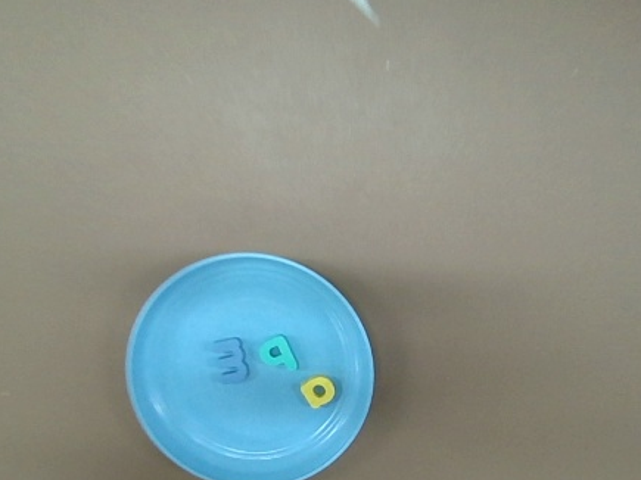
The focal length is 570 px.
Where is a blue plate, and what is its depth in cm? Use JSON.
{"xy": [252, 373], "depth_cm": 47.0}
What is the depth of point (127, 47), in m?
0.431
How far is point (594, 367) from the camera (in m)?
0.466
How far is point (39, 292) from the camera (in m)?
0.474
